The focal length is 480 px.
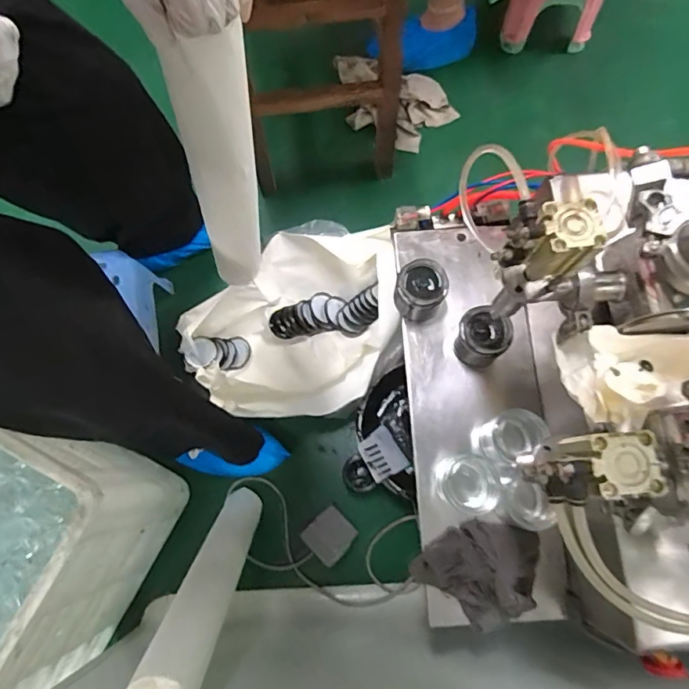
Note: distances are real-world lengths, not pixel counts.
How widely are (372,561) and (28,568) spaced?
0.593 m

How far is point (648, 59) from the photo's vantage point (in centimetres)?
162.3

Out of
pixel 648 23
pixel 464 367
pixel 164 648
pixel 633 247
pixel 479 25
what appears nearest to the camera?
pixel 633 247

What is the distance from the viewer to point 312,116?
106.2 centimetres

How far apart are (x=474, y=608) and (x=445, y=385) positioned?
0.264 metres

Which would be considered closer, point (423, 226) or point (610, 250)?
point (610, 250)

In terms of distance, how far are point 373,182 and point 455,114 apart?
0.876ft

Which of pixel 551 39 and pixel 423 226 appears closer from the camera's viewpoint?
pixel 423 226

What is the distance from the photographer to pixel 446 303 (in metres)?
0.670

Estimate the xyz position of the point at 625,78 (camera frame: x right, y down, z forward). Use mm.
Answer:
(974, -920, 1663)

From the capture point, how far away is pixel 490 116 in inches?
45.22

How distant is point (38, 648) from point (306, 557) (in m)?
0.407

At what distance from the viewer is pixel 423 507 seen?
595 millimetres

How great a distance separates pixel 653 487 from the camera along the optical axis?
0.962 feet

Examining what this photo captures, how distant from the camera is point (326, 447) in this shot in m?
0.924

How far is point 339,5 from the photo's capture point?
0.680 meters

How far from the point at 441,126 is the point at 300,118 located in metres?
0.335

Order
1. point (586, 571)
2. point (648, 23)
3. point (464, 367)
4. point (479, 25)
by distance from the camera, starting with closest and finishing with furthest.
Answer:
point (586, 571), point (464, 367), point (479, 25), point (648, 23)

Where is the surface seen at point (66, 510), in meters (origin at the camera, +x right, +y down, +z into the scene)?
(-0.467, 0.280, 0.809)

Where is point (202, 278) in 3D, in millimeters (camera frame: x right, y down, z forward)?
(-307, -143, 1039)

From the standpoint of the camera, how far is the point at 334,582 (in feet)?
2.814

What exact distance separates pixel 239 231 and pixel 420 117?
0.731 meters

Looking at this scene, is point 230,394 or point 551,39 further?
point 551,39
